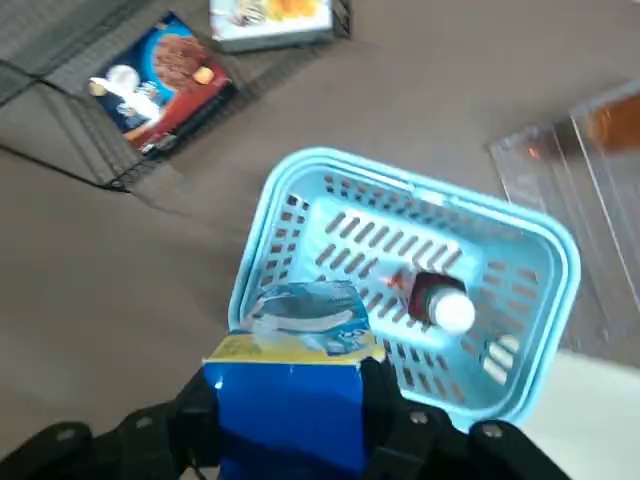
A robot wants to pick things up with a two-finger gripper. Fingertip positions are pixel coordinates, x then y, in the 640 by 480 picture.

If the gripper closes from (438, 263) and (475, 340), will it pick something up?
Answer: Yes

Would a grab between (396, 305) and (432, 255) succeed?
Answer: No

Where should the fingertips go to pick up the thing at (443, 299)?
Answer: [[427, 330], [466, 282]]

